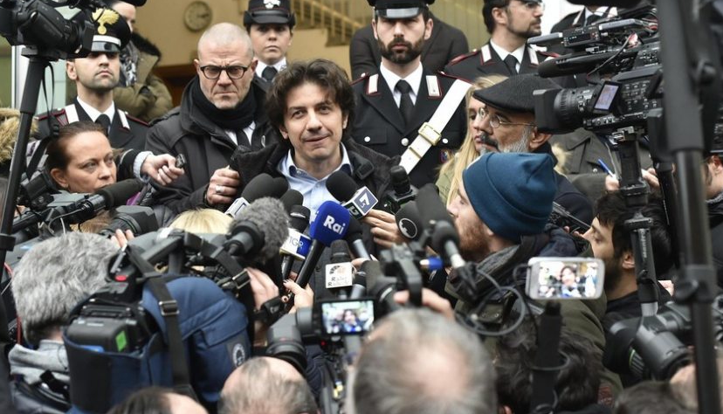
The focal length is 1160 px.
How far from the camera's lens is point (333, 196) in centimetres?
476

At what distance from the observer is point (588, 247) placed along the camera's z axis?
4391 millimetres

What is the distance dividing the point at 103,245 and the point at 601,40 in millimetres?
1924

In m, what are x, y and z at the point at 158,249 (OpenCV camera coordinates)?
(-0.57, 0.12, 3.27)

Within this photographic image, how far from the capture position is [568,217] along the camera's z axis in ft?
15.4

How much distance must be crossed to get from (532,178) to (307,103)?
5.01 feet

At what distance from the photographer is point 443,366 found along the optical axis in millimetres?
2278

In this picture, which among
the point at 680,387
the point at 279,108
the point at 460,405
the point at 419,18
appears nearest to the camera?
the point at 460,405

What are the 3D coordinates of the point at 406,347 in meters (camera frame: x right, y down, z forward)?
(0.09, 0.28, 2.31)

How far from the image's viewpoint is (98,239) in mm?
3527

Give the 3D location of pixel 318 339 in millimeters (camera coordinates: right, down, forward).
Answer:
(-118, 361, 3175)

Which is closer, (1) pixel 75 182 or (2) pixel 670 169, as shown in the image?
(2) pixel 670 169

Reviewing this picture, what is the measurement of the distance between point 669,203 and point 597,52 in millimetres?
599

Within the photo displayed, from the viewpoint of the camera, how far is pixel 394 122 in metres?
6.27

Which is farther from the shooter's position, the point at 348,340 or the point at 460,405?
the point at 348,340

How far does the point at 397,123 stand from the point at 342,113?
3.27 feet

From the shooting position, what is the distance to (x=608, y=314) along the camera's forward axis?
14.5 feet

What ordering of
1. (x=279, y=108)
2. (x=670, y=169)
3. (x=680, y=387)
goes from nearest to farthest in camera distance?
(x=680, y=387)
(x=670, y=169)
(x=279, y=108)

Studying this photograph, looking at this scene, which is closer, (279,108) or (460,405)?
(460,405)

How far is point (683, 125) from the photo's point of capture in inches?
100

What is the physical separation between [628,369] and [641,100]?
982 millimetres

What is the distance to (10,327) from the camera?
434cm

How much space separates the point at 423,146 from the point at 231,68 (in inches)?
41.4
